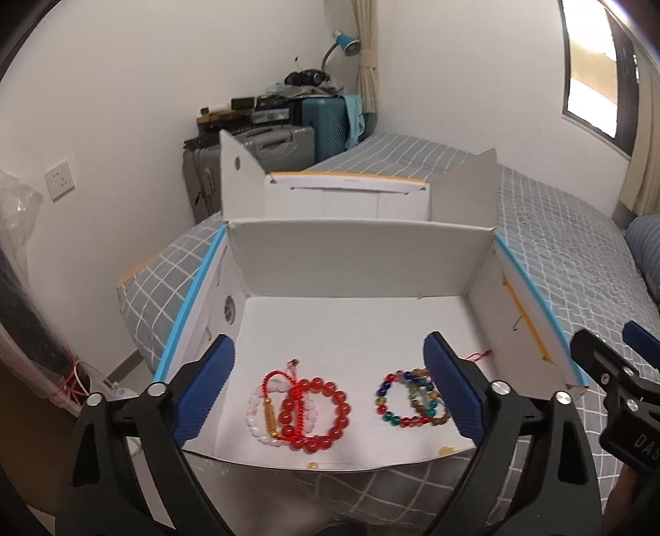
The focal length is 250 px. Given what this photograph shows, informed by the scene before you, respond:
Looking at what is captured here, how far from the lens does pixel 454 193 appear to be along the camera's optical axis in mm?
395

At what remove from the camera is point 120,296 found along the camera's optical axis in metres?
0.393

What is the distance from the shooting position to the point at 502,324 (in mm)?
256

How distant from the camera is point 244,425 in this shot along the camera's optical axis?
214 mm

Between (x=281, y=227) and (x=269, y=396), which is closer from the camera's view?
(x=269, y=396)

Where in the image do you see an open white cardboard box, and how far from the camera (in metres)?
[359, 248], 0.296 metres

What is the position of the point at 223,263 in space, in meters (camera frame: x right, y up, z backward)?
(-0.113, 0.009, -0.258)

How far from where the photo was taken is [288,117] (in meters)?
0.820

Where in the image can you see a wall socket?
(60,179)

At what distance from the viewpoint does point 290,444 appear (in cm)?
20.1

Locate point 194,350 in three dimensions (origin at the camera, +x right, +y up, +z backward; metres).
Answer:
(-0.112, -0.066, -0.184)

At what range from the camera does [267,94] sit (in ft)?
2.757

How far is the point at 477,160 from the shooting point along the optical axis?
12.36 inches

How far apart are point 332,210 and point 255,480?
1.510ft

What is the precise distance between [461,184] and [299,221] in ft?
0.949

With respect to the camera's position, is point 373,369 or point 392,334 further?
point 392,334

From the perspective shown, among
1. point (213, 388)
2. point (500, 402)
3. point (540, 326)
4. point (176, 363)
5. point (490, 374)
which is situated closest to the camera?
point (500, 402)

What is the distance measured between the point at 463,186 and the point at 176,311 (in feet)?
1.595

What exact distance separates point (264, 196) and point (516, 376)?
1.691 ft
